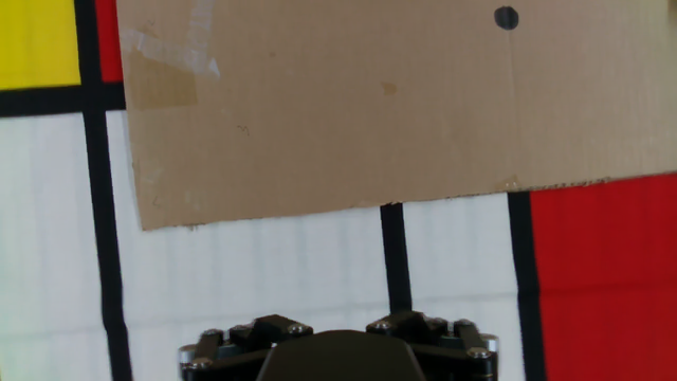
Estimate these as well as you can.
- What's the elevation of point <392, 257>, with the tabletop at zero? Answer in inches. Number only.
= 0.0
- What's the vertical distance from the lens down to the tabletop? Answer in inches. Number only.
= 17.7
